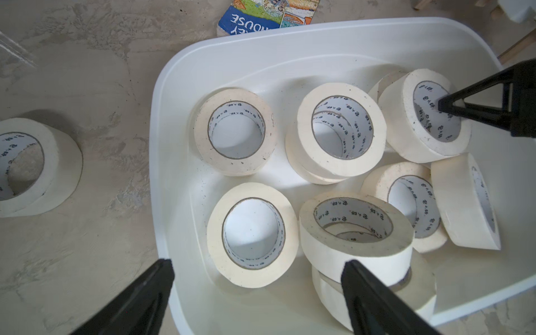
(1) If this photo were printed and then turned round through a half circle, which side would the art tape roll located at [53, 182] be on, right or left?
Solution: Right.
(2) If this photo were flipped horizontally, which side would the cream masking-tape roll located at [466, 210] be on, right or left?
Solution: Left.
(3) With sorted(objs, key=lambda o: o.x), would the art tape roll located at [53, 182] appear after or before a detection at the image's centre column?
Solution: Before.
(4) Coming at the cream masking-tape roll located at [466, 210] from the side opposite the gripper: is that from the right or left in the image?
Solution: Right.
